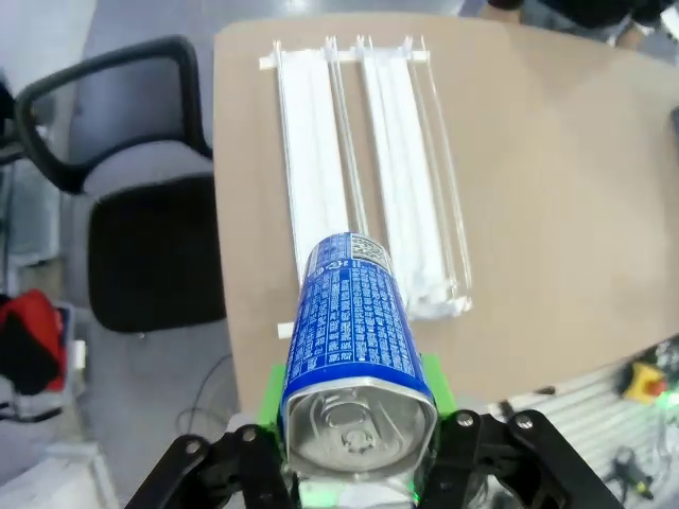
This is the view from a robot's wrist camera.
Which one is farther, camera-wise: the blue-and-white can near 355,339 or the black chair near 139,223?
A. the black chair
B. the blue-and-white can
A

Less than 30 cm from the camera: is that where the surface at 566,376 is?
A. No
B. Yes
A

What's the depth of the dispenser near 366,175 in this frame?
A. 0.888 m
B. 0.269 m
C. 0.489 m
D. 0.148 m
C

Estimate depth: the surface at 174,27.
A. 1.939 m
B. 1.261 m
B

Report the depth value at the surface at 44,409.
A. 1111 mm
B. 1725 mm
A

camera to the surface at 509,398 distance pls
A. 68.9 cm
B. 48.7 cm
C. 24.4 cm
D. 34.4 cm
B

